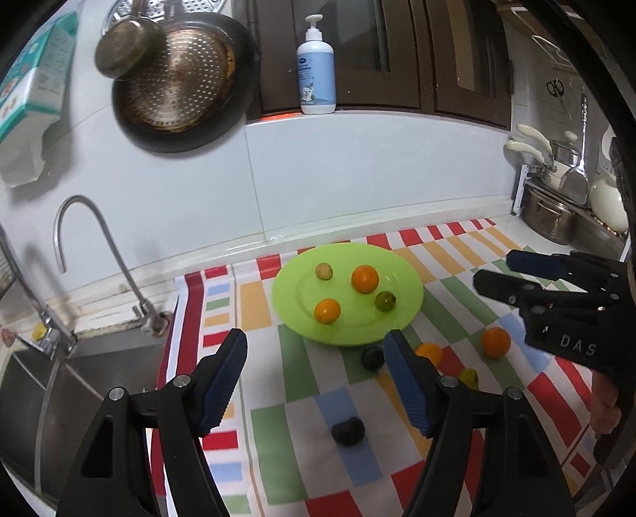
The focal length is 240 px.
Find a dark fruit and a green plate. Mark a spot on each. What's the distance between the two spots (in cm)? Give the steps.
Dark fruit: at (348, 430), depth ≈ 18.1 cm
Green plate: at (406, 302), depth ≈ 31.5 cm
Offset across the image ≈ 13.6 cm
Depth offset = 31.5 - 18.1 = 13.4 cm
Straight-line distance = √(offset across the image² + depth offset²) = √(13.6² + 13.4²) = 19.1 cm
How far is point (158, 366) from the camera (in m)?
0.280
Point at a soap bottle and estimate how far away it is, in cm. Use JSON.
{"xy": [316, 68], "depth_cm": 28.0}
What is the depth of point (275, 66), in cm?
30.8
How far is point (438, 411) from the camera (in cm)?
6.2
